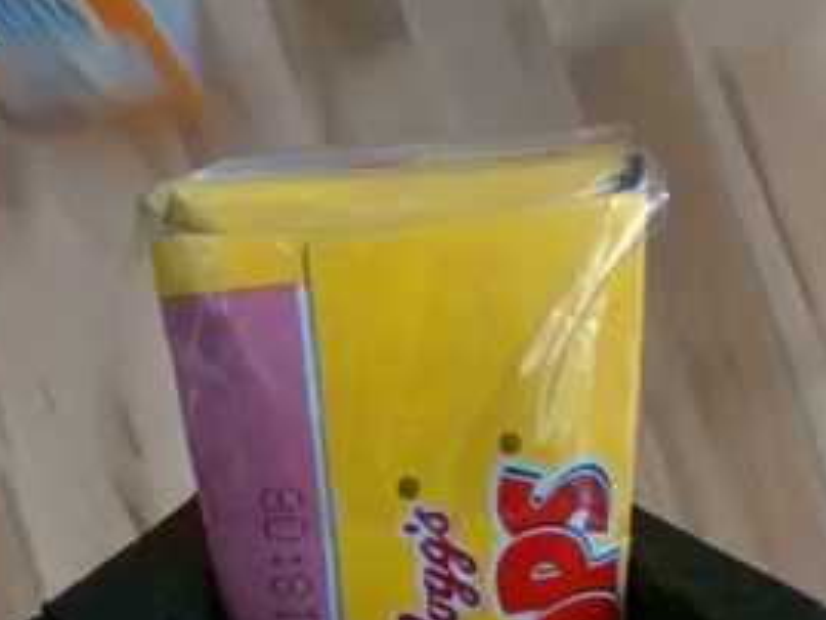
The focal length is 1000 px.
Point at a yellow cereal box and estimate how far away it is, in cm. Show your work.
Pixel: (400, 286)
Edges: (214, 542), (628, 517)
Size in the image = sqrt((628 - 214)**2 + (542 - 517)**2) = 415 px
Real size ~ 3.4 cm
Depth = focal length * real size / size in the image = 1000 * 3.4 / 415 = 8.2 cm
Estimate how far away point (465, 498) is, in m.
0.077
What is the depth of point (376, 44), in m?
0.346
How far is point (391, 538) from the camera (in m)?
0.077
